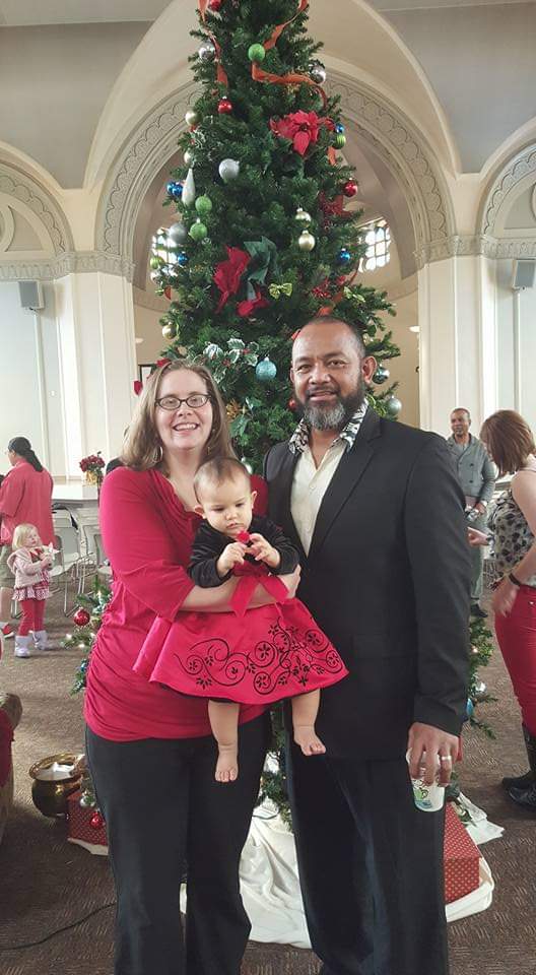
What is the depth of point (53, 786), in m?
3.191
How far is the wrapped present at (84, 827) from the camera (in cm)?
309.2
